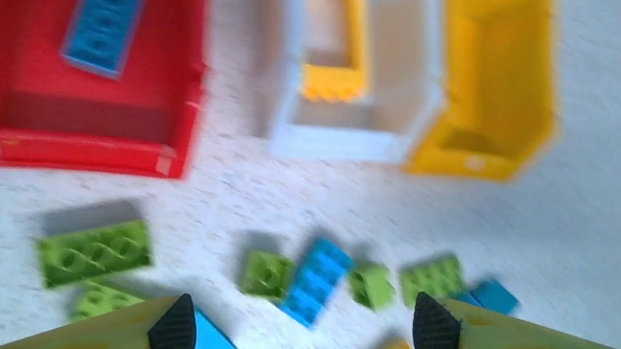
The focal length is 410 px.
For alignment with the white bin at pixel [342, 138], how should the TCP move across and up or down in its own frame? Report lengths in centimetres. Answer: 2.6 to the right, 4.4 down
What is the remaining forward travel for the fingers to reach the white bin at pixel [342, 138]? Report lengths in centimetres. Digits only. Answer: 21.2
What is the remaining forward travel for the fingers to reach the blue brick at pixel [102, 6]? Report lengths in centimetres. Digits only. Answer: 20.9
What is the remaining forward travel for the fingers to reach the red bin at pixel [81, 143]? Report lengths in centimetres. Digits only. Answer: 14.4
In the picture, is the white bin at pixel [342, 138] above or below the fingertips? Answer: above
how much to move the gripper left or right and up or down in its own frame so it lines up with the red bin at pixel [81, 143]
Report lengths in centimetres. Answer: 13.0 to the left, 2.0 down
